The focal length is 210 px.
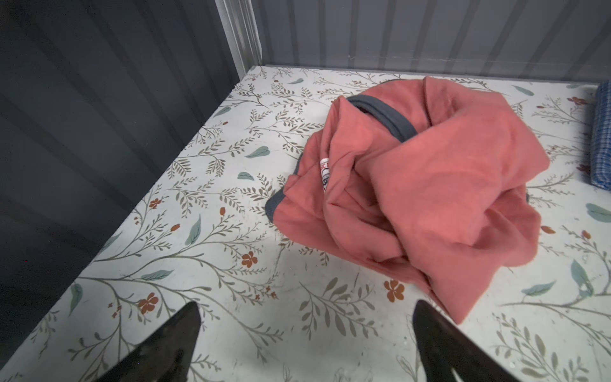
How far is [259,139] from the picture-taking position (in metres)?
0.29

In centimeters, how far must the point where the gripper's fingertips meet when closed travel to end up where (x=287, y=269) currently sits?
9.9

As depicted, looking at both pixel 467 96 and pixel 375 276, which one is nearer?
pixel 375 276

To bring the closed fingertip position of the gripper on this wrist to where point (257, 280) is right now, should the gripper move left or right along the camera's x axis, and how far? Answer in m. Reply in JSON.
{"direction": "left", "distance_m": 0.041}

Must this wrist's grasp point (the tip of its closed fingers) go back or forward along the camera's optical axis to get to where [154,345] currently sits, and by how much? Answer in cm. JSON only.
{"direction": "back", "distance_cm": 2.6}

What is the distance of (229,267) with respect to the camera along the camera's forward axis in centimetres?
19.6

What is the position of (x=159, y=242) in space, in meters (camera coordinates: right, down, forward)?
(-0.148, 0.049, 0.217)

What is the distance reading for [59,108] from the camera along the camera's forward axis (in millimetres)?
203

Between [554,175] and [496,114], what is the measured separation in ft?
0.50

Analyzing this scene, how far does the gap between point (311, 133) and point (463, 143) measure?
0.596 ft

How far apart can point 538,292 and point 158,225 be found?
344 millimetres

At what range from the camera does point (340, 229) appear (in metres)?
0.16

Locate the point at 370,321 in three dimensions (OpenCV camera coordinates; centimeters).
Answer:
(4.9, 9.3, 16.2)

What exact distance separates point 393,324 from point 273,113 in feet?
0.93

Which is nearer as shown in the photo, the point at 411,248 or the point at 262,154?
the point at 411,248

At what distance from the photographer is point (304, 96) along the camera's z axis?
344 millimetres

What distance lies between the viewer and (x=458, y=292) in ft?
0.41

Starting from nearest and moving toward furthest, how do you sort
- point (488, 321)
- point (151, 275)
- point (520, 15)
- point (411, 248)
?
point (411, 248), point (488, 321), point (151, 275), point (520, 15)

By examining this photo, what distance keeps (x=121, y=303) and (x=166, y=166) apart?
0.19 meters

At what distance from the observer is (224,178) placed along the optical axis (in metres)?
0.26

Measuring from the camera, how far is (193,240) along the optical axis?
0.21 metres

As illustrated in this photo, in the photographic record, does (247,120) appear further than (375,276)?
Yes

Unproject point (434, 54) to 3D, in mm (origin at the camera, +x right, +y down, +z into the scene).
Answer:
(221, -218, 366)

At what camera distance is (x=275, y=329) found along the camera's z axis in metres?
0.17

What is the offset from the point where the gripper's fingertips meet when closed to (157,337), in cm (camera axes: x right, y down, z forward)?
(-4.9, -0.5, -2.2)

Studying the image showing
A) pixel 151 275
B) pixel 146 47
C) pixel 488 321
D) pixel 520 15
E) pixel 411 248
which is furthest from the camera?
pixel 520 15

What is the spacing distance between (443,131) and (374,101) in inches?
4.49
